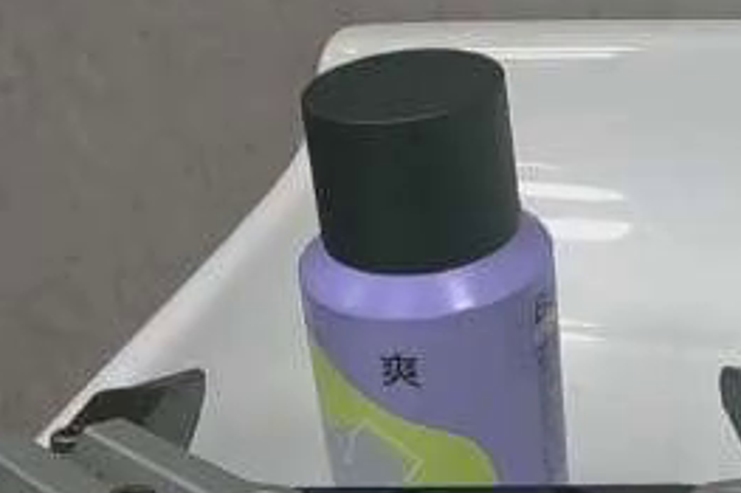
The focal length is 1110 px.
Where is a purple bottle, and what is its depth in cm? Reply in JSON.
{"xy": [432, 316], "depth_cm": 17.2}
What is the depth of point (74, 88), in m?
0.441
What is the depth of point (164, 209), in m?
0.453
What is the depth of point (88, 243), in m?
0.475
